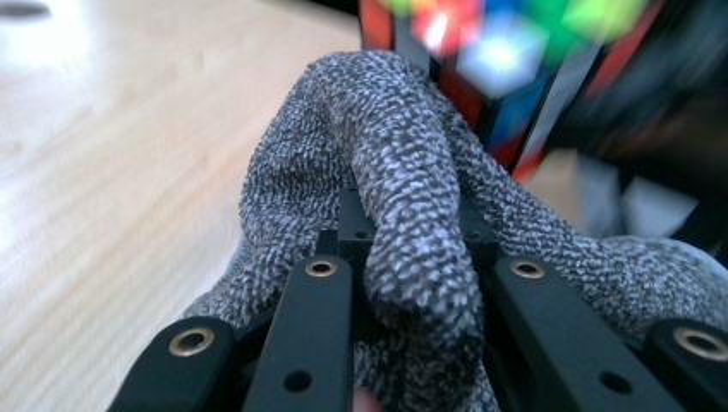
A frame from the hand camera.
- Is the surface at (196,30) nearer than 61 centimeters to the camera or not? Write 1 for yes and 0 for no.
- 1
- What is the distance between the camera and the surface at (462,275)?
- roughly 7.0 centimeters
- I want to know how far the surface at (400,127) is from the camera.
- roughly 8.8 centimeters
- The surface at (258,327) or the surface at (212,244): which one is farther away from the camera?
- the surface at (212,244)
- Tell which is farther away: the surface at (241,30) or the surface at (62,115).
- the surface at (241,30)
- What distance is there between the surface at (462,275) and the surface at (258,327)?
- roughly 4.1 centimeters
